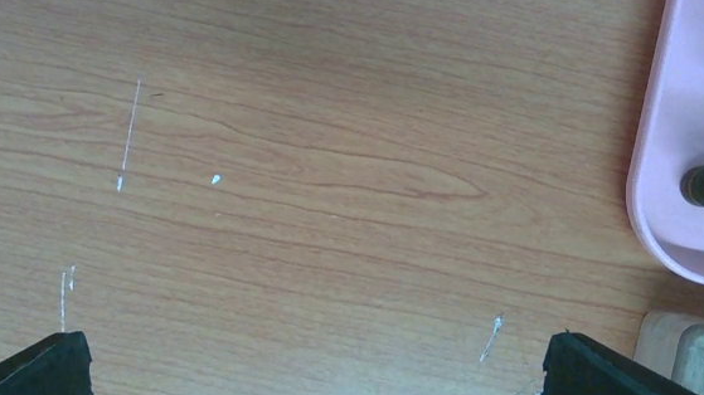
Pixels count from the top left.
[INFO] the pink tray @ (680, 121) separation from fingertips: 182 millimeters
